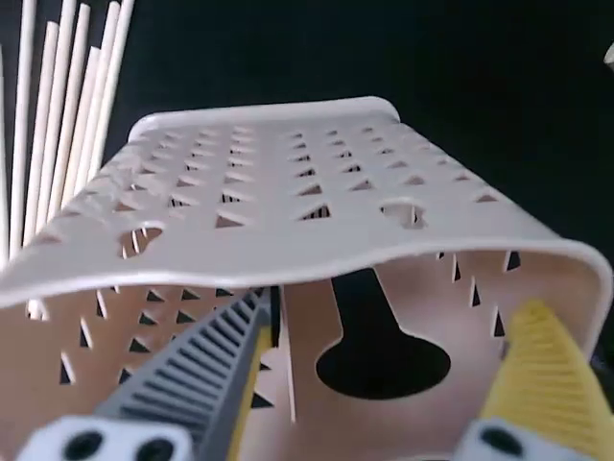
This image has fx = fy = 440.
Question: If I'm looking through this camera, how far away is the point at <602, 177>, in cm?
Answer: Approx. 27.3 cm.

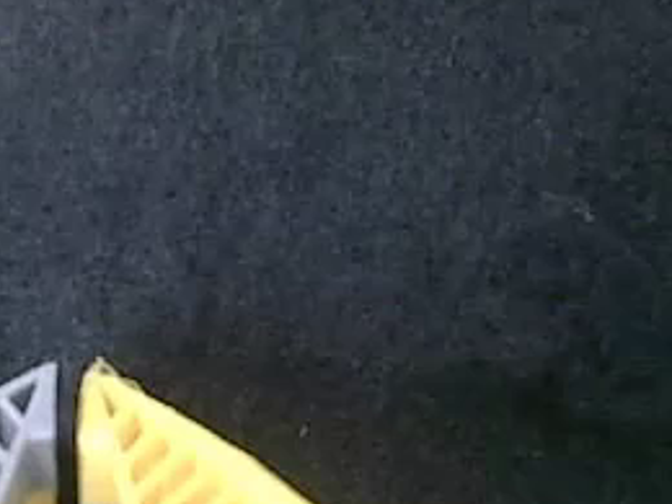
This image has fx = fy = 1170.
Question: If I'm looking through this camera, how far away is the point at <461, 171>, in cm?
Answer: Approx. 14.2 cm.

